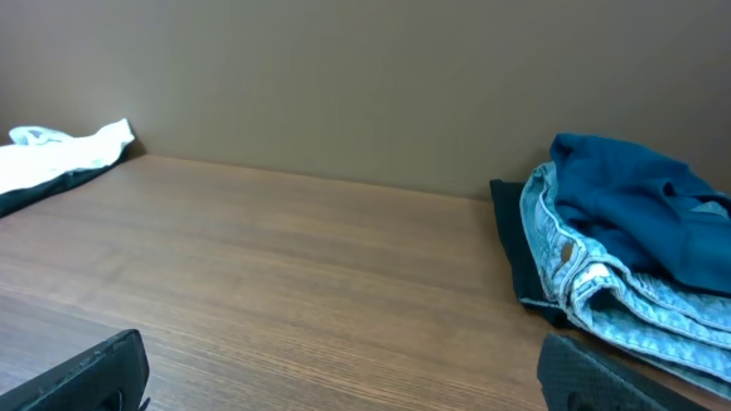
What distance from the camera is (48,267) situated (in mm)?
422

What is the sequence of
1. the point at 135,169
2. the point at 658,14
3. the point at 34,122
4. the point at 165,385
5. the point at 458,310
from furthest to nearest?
the point at 34,122
the point at 135,169
the point at 658,14
the point at 458,310
the point at 165,385

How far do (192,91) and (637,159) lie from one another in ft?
2.080

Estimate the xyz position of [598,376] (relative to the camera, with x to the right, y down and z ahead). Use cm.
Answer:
(4.3, 3.1, 7.6)

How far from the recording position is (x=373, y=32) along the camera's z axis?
54.4cm

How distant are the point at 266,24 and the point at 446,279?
43.1 centimetres

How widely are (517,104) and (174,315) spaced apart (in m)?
0.475

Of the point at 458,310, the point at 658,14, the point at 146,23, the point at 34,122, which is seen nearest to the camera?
the point at 458,310

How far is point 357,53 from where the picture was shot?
0.564 metres

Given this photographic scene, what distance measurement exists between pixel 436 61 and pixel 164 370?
1.528ft

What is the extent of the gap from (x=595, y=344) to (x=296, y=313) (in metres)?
0.262

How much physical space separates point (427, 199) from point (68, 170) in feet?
1.865

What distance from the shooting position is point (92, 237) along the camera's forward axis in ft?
1.574

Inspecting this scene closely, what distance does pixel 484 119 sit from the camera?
56.1 cm

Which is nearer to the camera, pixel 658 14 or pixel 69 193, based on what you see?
pixel 658 14

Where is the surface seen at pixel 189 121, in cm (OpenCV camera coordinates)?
(-30.3, -14.4, 69.1)

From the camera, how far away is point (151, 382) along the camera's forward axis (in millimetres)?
302

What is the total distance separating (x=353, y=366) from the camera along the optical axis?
1.069ft

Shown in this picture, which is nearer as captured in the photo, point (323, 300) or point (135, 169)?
point (323, 300)

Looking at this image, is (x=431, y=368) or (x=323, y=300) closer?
(x=431, y=368)

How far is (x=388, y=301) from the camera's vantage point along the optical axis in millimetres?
398

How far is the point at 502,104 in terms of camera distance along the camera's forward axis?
54.7 centimetres

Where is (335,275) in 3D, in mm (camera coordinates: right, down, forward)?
(-32, 74, 432)
